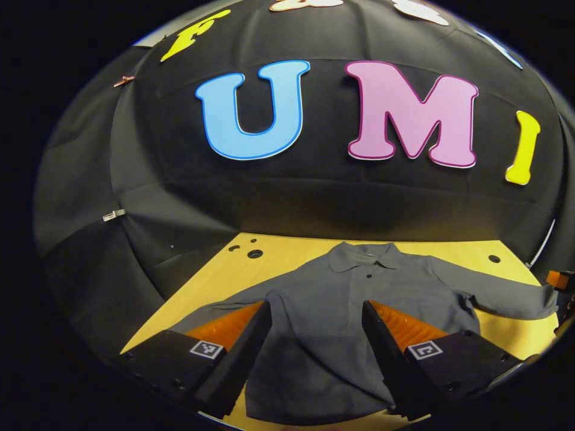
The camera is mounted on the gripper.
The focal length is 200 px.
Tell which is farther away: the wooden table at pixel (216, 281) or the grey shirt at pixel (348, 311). The wooden table
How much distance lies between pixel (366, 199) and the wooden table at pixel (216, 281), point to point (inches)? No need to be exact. 19 inches
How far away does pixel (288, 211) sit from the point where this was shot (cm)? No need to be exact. 59 centimetres
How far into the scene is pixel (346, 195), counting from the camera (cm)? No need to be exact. 50 centimetres
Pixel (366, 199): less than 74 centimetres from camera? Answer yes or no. Yes
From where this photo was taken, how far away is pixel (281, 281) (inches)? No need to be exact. 18 inches
